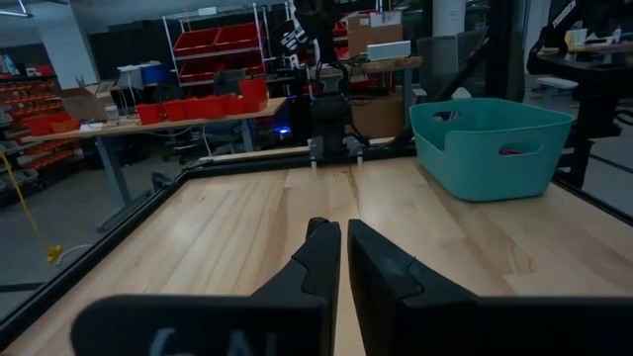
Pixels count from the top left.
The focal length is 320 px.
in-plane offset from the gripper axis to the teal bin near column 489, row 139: right by 23 cm, down by 4 cm
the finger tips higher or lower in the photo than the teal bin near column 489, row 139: lower
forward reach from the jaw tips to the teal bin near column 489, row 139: 35 cm
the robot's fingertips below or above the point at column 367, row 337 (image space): above
